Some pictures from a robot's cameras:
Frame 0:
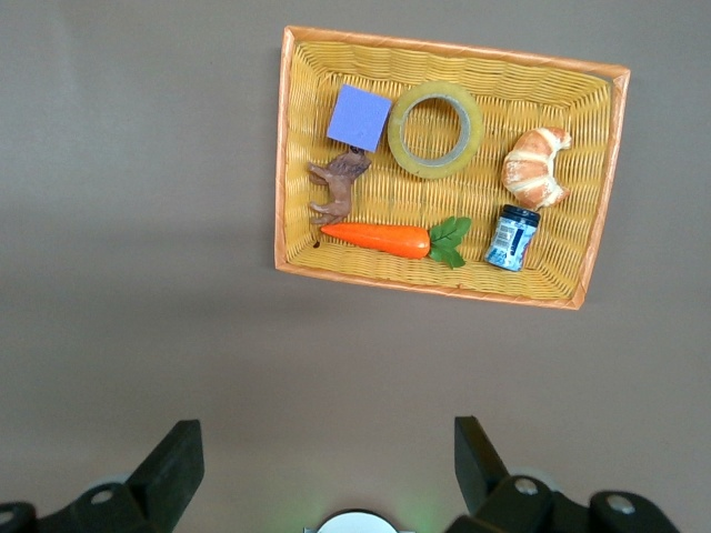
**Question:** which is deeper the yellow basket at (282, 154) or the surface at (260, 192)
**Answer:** The surface at (260, 192).

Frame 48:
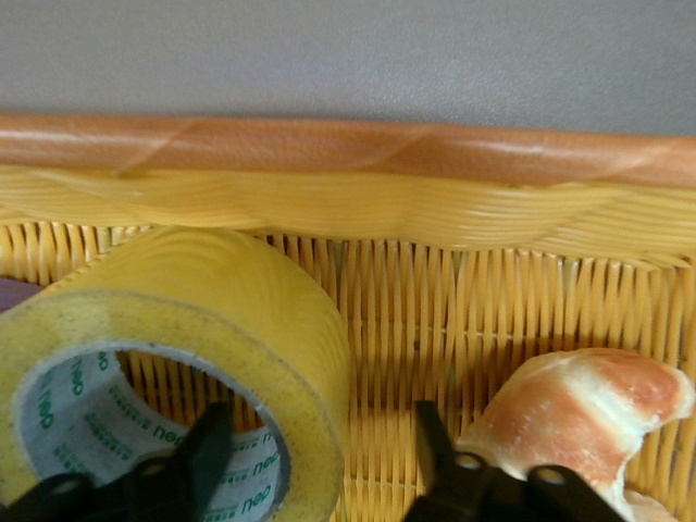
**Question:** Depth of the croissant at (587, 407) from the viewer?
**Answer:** Approximately 13.4 cm.

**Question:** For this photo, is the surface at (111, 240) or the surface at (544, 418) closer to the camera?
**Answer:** The surface at (544, 418).

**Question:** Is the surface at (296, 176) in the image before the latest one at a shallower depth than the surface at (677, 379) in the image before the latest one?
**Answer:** Yes.

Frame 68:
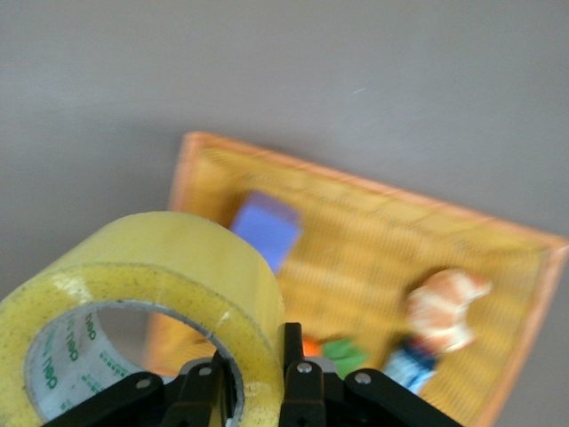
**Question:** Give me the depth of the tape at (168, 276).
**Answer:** Approximately 11.1 cm.

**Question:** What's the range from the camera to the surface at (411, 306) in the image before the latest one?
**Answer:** Approximately 16.0 cm.

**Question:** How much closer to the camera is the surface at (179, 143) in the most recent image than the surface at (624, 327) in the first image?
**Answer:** 19.9 cm.

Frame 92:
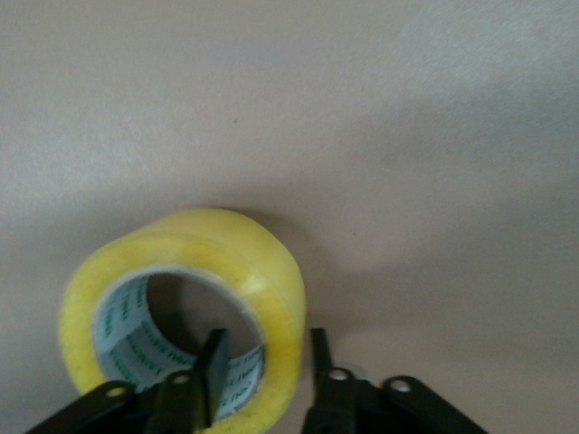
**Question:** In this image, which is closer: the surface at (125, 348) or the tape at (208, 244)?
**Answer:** The tape at (208, 244).

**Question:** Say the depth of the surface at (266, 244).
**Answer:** Approximately 16.3 cm.

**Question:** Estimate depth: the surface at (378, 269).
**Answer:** Approximately 18.7 cm.

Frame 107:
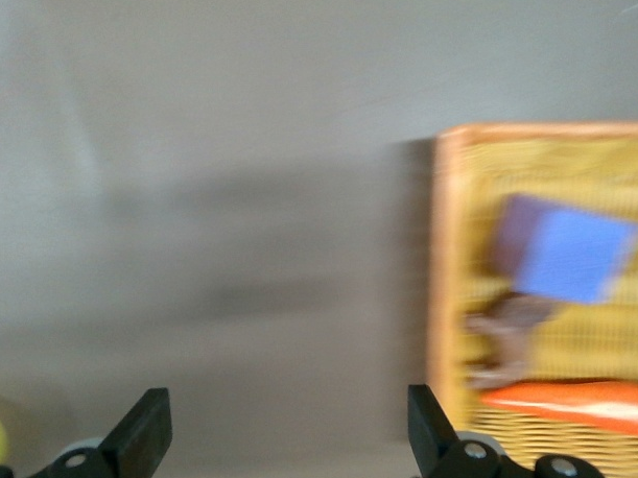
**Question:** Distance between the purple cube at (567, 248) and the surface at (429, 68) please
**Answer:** Approximately 17.2 cm.

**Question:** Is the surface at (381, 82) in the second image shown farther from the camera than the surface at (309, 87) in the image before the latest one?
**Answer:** No.

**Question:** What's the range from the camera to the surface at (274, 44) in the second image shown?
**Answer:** Approximately 14.1 cm.

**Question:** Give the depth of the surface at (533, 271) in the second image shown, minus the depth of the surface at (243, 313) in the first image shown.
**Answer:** -46.3 cm.

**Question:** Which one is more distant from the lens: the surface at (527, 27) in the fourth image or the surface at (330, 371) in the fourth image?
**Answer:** The surface at (527, 27) in the fourth image.

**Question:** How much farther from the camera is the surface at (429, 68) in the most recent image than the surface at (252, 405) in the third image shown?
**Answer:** 19.8 cm.

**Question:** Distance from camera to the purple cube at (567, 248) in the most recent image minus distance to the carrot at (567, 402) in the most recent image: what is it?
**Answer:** Approximately -6.7 cm.

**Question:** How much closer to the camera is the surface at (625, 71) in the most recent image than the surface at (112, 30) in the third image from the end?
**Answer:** 6.8 cm.

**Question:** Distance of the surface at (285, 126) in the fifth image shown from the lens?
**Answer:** Approximately 34.1 cm.

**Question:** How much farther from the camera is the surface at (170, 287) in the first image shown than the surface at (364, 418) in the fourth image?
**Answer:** 50.9 cm.

